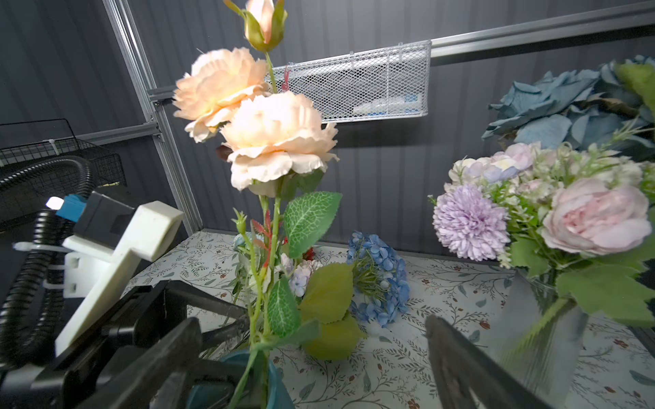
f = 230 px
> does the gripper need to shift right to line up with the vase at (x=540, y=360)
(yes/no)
Yes.
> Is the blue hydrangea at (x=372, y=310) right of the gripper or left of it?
right
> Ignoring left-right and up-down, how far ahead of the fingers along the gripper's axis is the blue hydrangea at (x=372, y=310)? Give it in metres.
0.254
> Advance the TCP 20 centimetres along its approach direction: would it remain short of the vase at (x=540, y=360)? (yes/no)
No.
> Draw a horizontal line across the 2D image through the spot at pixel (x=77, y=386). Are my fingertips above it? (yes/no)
Yes.
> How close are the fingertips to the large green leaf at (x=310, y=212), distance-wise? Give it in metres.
0.092
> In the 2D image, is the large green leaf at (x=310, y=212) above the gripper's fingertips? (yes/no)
Yes.
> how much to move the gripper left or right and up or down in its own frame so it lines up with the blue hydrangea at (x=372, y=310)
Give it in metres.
right 0.117; down 0.306
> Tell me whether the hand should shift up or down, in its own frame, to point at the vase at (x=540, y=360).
down
